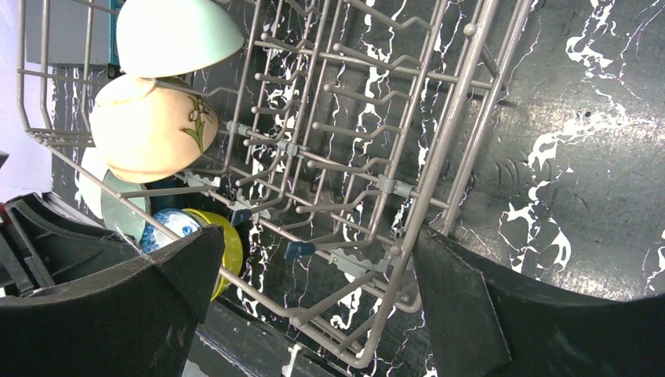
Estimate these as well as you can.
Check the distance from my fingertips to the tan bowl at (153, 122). 9.1 in, roughly.
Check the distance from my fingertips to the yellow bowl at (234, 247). 10.9 in, roughly.
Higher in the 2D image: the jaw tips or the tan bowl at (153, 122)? In the 2D image, the tan bowl at (153, 122) appears higher than the jaw tips.
